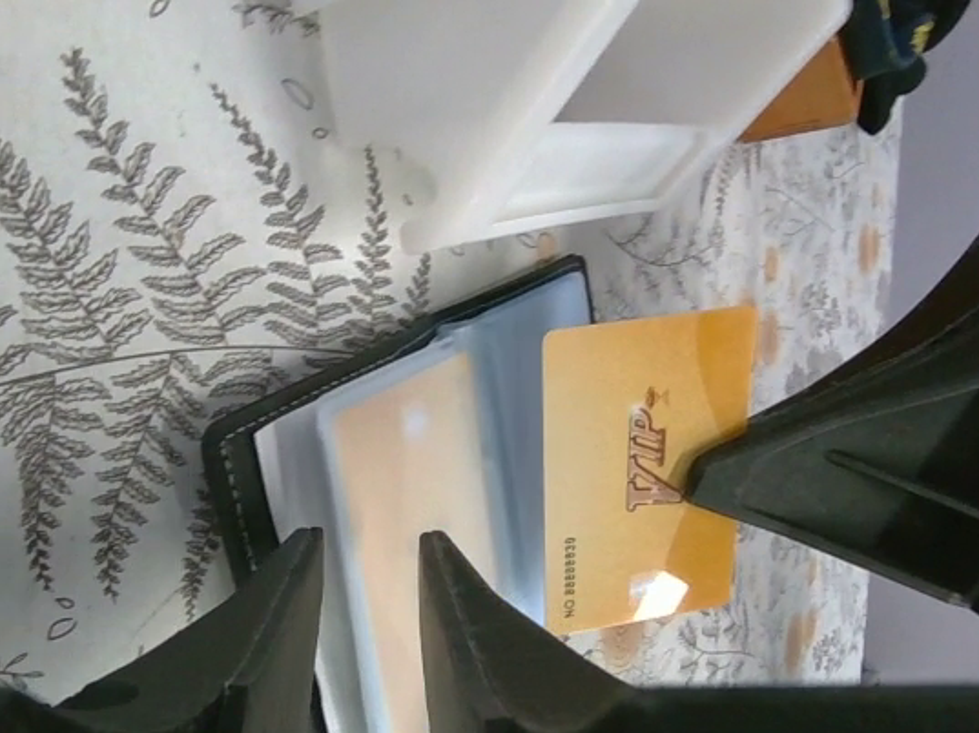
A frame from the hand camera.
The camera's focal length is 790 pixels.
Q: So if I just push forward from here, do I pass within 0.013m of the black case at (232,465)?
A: no
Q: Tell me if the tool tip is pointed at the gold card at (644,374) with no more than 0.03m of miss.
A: no
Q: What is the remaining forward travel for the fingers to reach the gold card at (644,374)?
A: 0.053m
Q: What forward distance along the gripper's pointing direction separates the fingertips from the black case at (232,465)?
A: 0.008m
